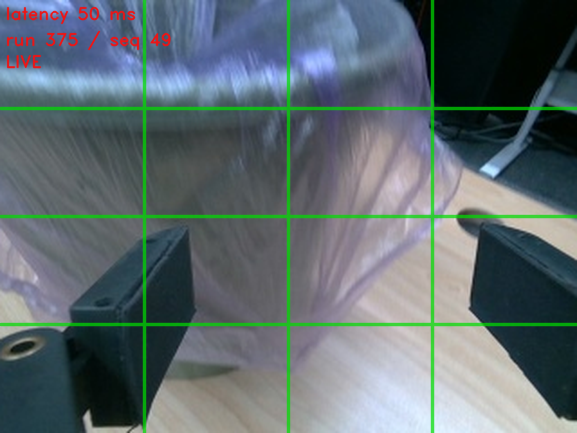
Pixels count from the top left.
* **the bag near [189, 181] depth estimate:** 12.6 centimeters
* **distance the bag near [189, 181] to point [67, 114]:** 3.8 centimeters
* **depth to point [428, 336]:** 28.2 centimeters
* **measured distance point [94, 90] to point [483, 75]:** 175.4 centimeters
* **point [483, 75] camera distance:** 154.8 centimeters
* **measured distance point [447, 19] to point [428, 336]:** 179.3 centimeters
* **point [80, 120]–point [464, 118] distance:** 184.7 centimeters
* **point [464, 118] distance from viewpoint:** 170.5 centimeters
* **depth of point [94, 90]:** 10.4 centimeters
